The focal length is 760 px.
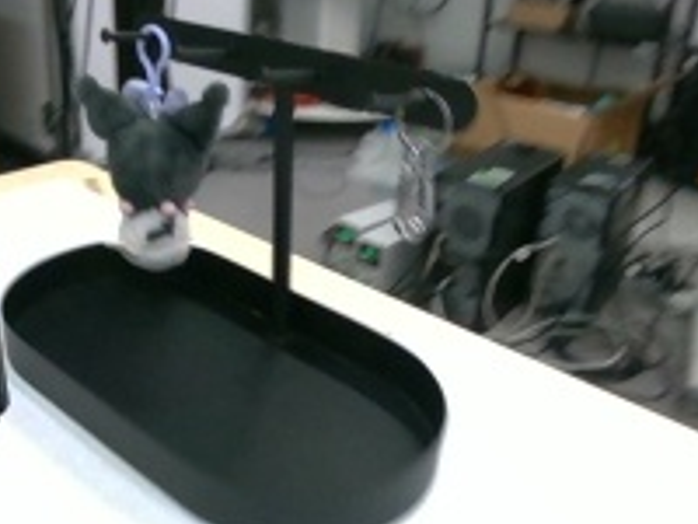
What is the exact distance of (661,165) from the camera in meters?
2.874

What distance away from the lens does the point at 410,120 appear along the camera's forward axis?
359 millimetres

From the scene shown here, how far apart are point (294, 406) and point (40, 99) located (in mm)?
2175

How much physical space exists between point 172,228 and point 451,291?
135.3 cm

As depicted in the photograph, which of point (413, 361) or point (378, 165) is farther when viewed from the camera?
point (378, 165)

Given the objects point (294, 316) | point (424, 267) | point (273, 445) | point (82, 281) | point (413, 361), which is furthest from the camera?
point (424, 267)

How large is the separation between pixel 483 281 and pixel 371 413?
1.348 m

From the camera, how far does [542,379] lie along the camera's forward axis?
1.708 ft

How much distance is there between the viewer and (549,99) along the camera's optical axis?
113.64 inches

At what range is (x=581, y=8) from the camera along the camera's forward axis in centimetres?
308.9

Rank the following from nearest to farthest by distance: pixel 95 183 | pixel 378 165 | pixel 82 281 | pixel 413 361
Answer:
pixel 413 361
pixel 82 281
pixel 95 183
pixel 378 165

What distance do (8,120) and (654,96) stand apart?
7.398 feet

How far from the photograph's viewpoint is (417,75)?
1.149 feet

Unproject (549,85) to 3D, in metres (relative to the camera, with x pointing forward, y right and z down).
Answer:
(2.951, 0.758, -0.676)

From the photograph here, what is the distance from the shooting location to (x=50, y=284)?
509 millimetres

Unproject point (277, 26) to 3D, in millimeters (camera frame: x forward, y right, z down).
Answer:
(3204, -311, -1012)

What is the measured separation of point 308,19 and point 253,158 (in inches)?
28.34

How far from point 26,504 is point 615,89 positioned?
9.806ft

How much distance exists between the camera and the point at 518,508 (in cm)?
38.7

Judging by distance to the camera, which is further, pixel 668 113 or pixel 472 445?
pixel 668 113

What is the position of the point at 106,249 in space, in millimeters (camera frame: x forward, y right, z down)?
(535, -176, -9)

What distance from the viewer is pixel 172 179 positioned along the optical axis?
47.2 cm

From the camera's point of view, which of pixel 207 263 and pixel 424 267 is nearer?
pixel 207 263
